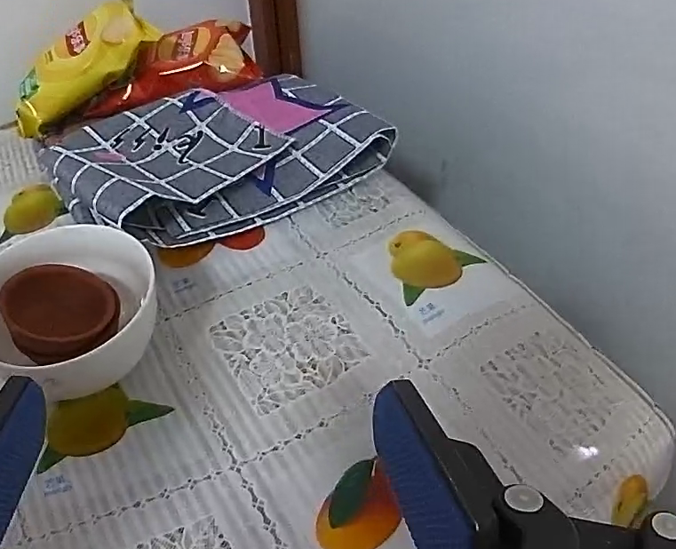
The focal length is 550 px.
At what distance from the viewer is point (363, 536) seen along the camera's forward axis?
0.251 metres

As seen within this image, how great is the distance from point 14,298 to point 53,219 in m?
0.171

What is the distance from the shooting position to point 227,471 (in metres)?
0.276

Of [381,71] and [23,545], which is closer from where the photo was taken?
[23,545]

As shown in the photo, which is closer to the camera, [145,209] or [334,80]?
[145,209]

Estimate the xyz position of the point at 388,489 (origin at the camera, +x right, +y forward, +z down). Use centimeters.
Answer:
(3.0, 27.0, 11.0)

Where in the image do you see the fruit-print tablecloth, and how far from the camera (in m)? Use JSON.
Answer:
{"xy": [288, 347], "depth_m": 0.333}

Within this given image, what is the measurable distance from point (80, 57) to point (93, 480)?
43.2cm

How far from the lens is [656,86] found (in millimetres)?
352

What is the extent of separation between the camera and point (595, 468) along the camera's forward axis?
0.277 metres

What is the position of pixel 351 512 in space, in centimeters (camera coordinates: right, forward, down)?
(1.1, 26.1, 12.0)

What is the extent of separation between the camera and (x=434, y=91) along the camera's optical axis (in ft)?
1.846

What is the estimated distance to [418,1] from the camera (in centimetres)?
51.6

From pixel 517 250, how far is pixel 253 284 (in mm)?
310

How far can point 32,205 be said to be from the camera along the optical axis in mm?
436

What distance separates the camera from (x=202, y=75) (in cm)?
52.5

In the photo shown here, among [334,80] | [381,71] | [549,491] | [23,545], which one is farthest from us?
[334,80]

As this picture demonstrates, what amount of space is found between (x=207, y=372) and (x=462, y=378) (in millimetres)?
153
